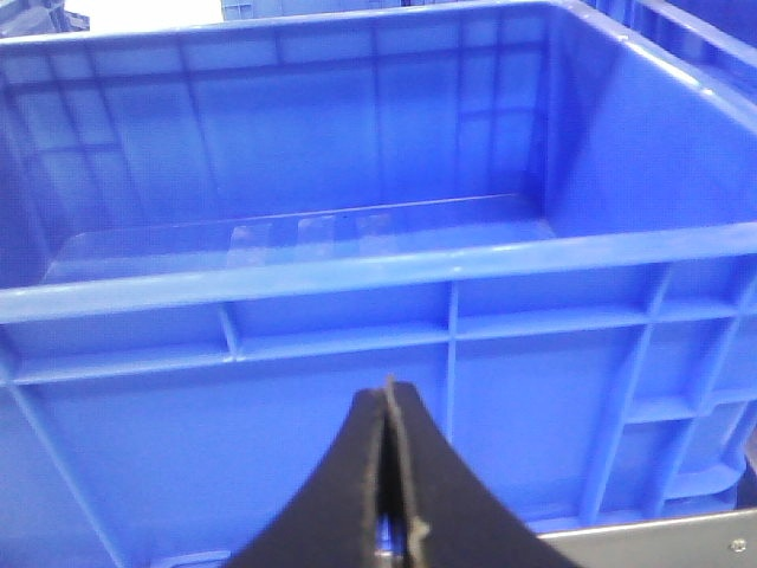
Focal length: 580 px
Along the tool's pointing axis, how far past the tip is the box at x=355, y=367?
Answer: approx. 6.3 centimeters
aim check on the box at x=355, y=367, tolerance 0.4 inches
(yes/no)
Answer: no
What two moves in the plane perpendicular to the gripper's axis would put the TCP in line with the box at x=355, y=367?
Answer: 0.9 centimeters left; 2.2 centimeters down
